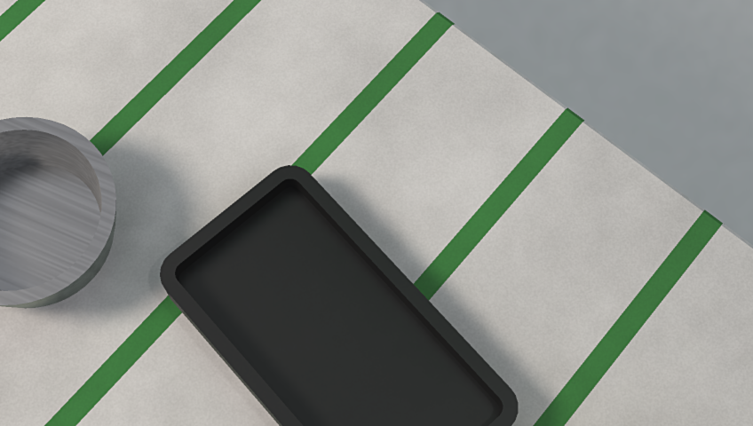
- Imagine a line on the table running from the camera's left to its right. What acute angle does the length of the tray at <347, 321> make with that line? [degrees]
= 48
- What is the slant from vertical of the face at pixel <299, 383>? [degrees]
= 90
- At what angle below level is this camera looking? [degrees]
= 70
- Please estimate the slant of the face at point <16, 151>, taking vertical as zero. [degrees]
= 13
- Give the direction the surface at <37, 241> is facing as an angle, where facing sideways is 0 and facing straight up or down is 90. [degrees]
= 90
